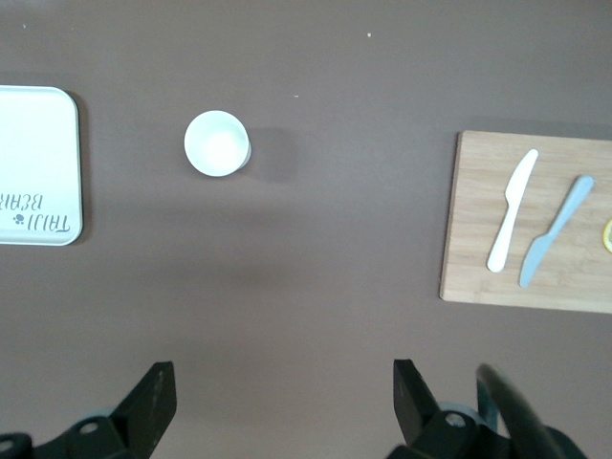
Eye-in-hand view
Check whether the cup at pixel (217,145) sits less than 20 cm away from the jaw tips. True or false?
False
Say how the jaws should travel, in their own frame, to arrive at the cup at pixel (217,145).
Left 11.2 cm; up 13.7 cm; forward 37.0 cm
